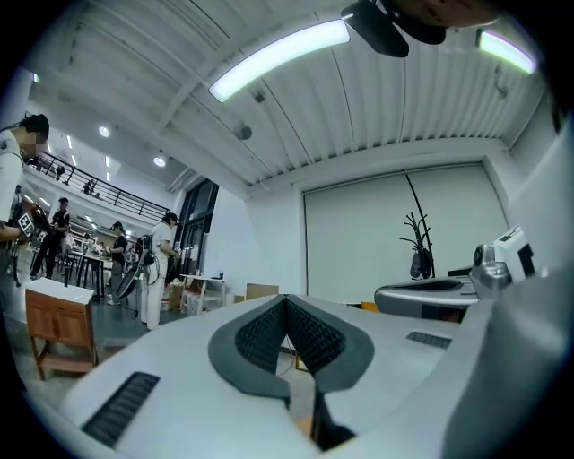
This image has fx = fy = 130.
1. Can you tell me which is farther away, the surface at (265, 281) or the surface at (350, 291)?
surface at (265, 281)
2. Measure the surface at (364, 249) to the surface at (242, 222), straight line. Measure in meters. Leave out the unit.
2.22
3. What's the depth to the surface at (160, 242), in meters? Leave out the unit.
1.44
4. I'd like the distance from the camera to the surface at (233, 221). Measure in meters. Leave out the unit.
2.81
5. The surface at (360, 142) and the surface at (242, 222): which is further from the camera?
surface at (242, 222)
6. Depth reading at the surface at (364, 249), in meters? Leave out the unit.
1.70
